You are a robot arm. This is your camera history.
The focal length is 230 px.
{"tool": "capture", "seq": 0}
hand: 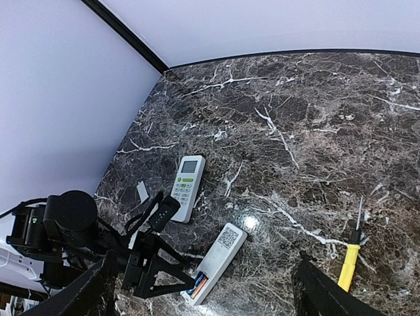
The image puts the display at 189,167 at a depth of 458 mm.
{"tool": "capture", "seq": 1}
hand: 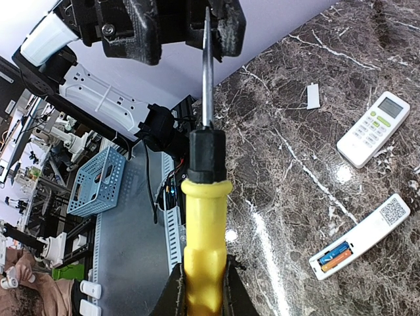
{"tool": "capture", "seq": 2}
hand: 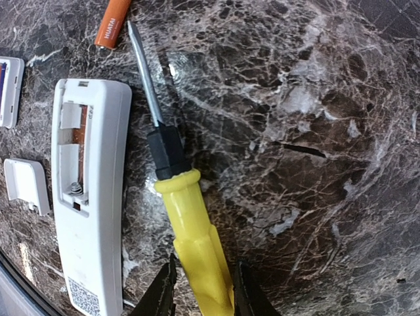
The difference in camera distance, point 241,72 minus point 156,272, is -29 mm.
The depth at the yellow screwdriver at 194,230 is 82 mm.
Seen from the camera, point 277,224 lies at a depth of 88 mm.
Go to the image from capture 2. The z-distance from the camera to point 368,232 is 76 mm.
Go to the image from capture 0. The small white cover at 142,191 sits 533 mm from the camera.
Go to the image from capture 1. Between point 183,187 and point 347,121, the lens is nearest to point 183,187.
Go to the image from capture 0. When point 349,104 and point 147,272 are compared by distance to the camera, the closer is point 147,272.
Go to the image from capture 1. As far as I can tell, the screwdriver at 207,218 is 76 mm from the camera.
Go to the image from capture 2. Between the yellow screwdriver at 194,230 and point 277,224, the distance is 35 mm.
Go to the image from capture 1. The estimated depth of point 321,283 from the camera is 243 mm.
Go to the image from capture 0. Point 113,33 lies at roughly 673 mm from the camera.
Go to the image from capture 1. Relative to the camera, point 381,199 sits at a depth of 238 mm.
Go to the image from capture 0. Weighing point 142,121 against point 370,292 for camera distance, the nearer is point 370,292.
